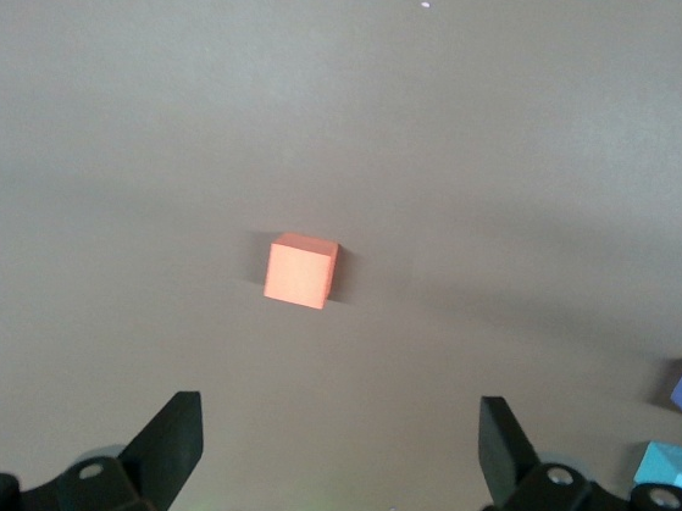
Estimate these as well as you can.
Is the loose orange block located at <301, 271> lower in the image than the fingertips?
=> no
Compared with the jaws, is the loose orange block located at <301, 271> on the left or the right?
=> left
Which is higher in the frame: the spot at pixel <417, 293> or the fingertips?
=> the spot at pixel <417, 293>
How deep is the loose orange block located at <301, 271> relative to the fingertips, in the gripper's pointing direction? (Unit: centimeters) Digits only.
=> 32.8
